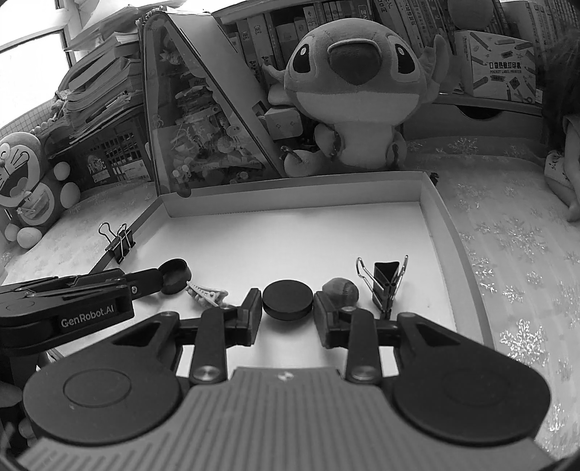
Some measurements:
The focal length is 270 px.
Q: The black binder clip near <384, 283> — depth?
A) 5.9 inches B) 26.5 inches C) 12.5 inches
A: A) 5.9 inches
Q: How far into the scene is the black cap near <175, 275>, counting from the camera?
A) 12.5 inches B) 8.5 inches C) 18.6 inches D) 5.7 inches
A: B) 8.5 inches
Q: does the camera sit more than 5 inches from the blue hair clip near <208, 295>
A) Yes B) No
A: A) Yes
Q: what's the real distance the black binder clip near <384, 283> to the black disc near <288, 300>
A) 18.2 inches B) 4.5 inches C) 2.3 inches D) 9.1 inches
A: C) 2.3 inches
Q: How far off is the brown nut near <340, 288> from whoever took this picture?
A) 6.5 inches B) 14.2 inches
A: A) 6.5 inches
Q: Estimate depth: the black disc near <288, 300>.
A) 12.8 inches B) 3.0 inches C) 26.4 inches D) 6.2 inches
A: D) 6.2 inches
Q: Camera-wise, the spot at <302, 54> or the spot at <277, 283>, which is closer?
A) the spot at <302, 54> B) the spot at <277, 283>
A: B) the spot at <277, 283>
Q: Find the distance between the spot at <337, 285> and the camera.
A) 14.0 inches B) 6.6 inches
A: B) 6.6 inches
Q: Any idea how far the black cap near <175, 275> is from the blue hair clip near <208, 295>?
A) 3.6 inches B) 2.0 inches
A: B) 2.0 inches
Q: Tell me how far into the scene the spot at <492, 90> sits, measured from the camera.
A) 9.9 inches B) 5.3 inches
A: A) 9.9 inches
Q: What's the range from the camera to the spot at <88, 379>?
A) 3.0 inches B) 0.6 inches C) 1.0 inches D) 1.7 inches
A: D) 1.7 inches
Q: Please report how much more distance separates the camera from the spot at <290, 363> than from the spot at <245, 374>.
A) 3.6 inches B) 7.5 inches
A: A) 3.6 inches
